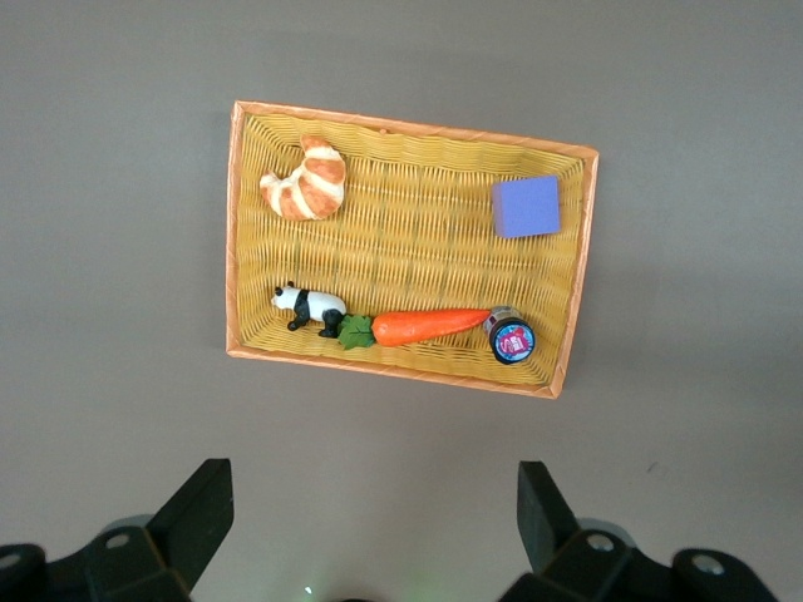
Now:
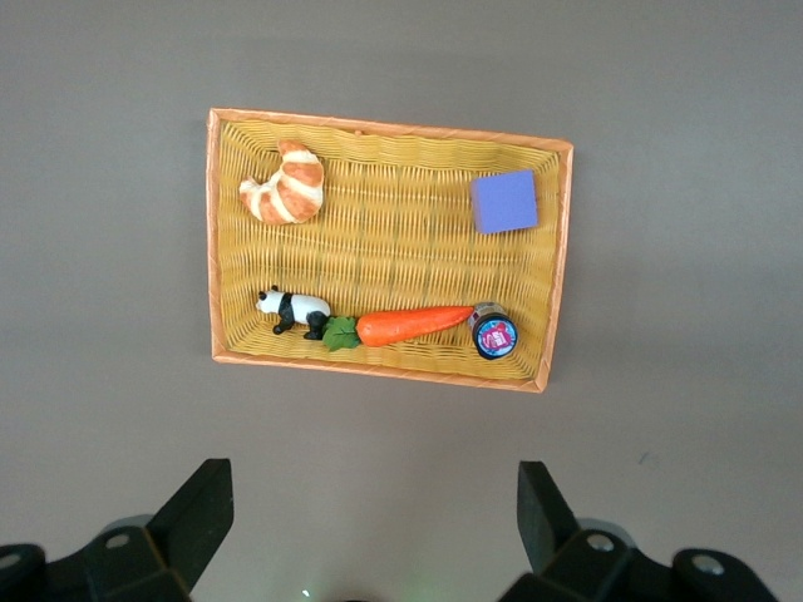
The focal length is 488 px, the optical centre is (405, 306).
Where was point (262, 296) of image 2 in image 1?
[278, 292]
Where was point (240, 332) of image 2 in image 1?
[254, 328]
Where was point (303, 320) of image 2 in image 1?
[318, 317]
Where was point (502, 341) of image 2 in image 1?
[519, 346]
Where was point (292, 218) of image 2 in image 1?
[312, 215]
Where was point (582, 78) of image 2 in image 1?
[609, 85]
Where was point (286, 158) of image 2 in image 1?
[309, 154]
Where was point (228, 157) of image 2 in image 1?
[251, 151]
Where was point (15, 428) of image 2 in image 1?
[23, 414]
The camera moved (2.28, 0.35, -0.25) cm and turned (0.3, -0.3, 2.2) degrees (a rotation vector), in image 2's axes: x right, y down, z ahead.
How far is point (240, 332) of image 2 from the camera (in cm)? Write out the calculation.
Match in image 1: (254, 328)
Lens distortion: small
With the camera's turn undone = (254, 328) rotated by (-0.3, 0.3, -2.2) degrees = (258, 336)
Shift in x = 258 - 240 = 18 px
Pixels from centre = 258 - 405 = -147 px
Depth = (focal length * move right - pixels from centre * move ahead) / shift = (488 * 2.28 - (-147) * (-0.25)) / 18 = (1112.64 - 36.75) / 18 = 1075.89 / 18 = 59.8 cm
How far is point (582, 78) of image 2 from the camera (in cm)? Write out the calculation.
Match in image 1: (609, 85)
Lens distortion: small
With the camera's turn undone = (609, 85) rotated by (-0.3, 0.3, -2.2) degrees = (603, 80)
Shift in x = 603 - 582 = 21 px
Pixels from centre = 603 - 405 = 198 px
Depth = (focal length * move right - pixels from centre * move ahead) / shift = (488 * 2.28 - 198 * (-0.25)) / 21 = (1112.64 - (-49.5)) / 21 = 1162.14 / 21 = 55.3 cm
